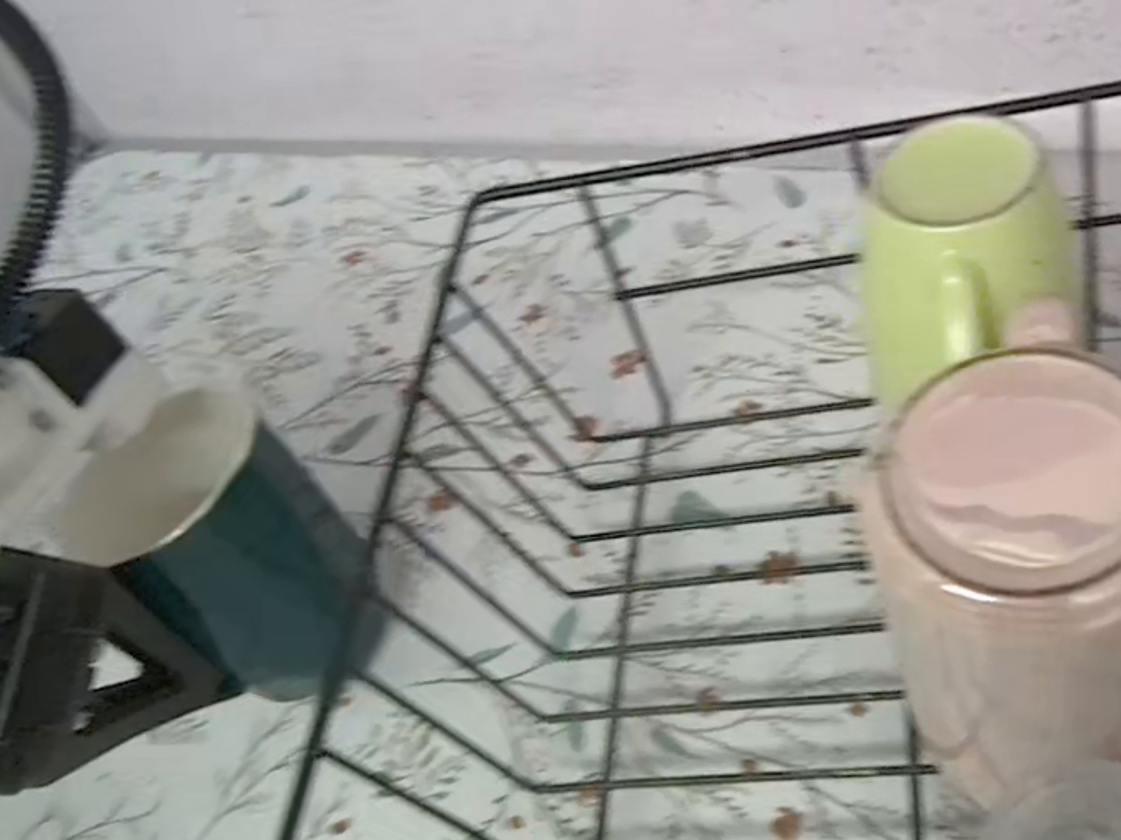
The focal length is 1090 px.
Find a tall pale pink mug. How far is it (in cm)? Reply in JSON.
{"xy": [1035, 568], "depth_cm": 25.3}
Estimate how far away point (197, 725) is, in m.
0.479
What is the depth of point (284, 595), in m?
0.407
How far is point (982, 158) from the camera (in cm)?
36.1
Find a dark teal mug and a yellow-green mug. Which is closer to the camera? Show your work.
Dark teal mug: at (253, 568), depth ≈ 39.3 cm
Yellow-green mug: at (959, 268), depth ≈ 34.6 cm
Compare the depths: 34.6 < 39.3
Closer: yellow-green mug
